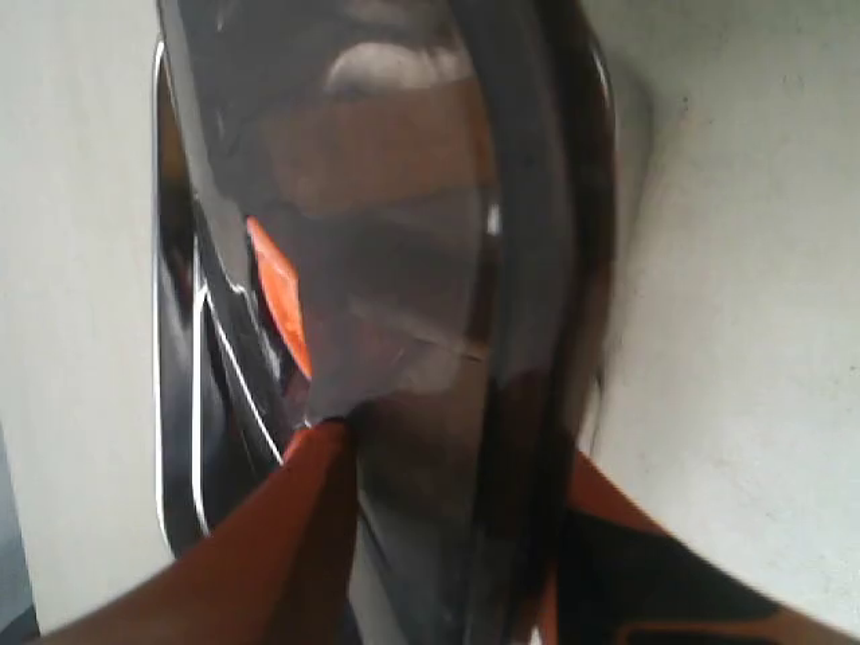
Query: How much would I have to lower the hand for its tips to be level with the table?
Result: 4.0 inches
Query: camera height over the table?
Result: 7.5 inches
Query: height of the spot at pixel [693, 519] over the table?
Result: 0.0 inches
